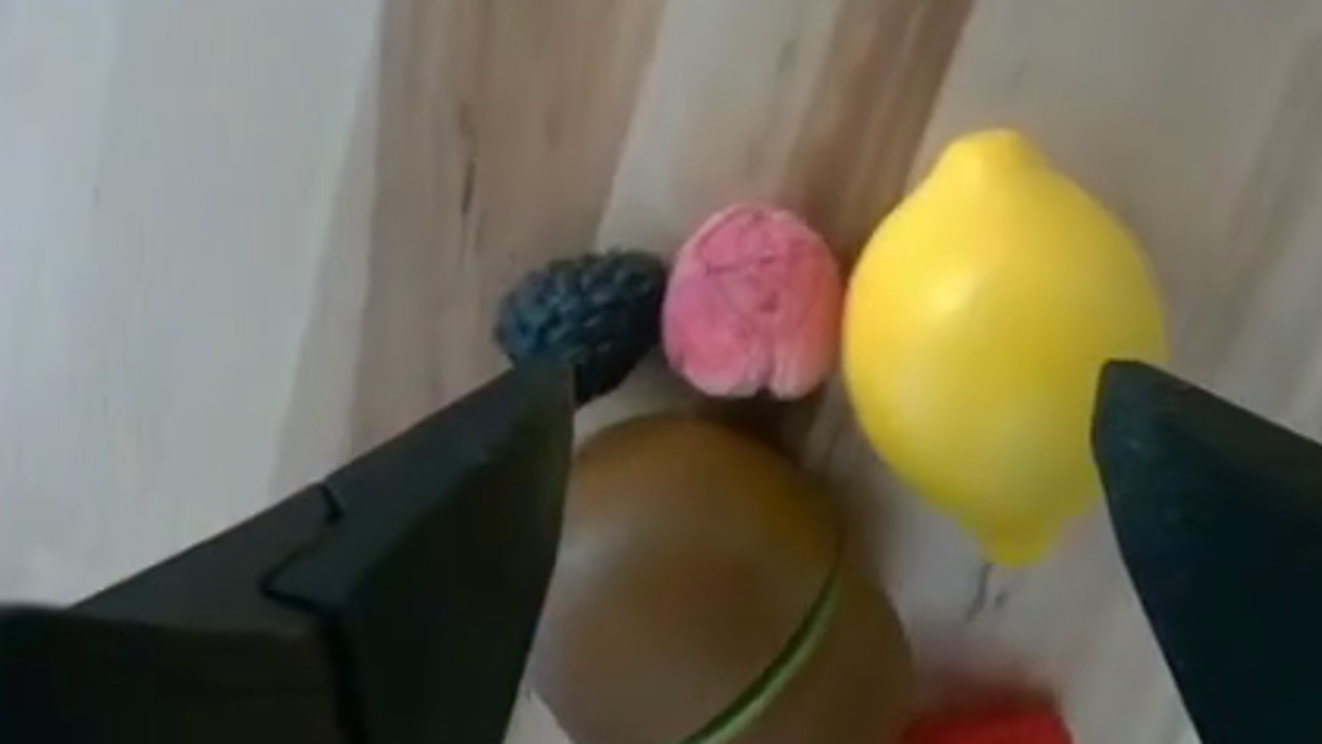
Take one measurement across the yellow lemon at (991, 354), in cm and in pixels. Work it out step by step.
Actual span ≈ 4.7 cm
Edges: (892, 470), (1114, 213)
Apparent span = √((1114 − 892)² + (470 − 213)²) = 340 px
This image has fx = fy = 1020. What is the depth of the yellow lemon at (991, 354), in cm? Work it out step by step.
Distance = focal length × actual span ÷ apparent span = 1020 × 4.7 ÷ 340 = 14.1 cm
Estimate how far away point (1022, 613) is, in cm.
17.9
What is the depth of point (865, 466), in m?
0.174
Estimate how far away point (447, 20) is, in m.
0.162
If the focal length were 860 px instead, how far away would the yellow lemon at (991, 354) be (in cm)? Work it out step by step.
Distance = focal length × actual span ÷ apparent span = 860 × 4.7 ÷ 340 = 11.9 cm
